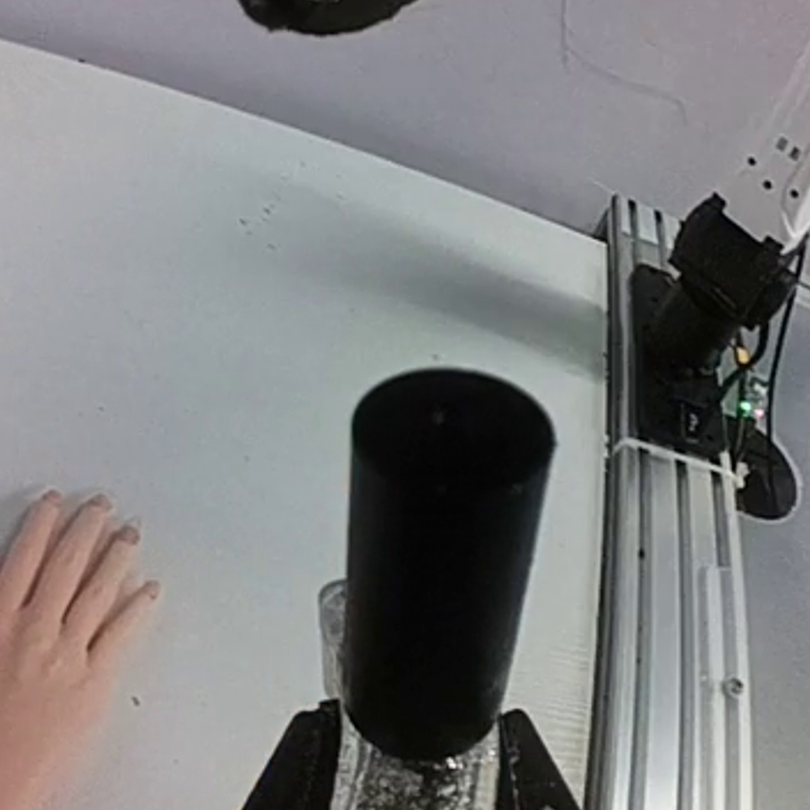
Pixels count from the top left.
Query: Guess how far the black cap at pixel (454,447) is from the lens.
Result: Roughly 5.5 centimetres.
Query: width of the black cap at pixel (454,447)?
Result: Close to 1.4 centimetres.
